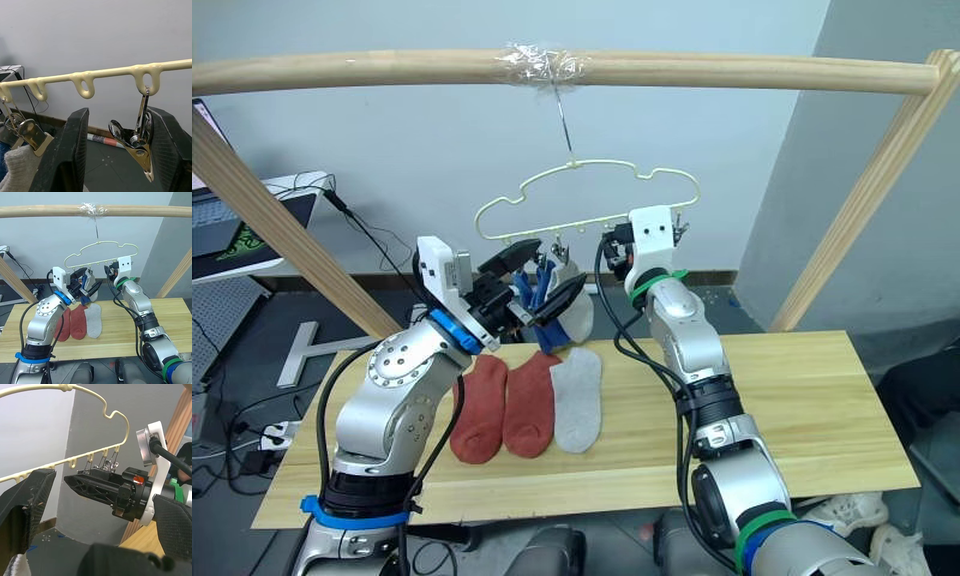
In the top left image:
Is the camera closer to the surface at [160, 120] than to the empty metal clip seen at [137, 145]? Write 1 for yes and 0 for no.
1

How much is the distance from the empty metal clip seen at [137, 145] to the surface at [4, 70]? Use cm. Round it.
107 cm.

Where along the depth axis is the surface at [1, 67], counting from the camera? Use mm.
1043 mm.

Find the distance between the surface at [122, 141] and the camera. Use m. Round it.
0.10 m.

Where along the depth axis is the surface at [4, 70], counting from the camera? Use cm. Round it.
98 cm.

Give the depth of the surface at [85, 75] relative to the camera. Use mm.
100 mm.

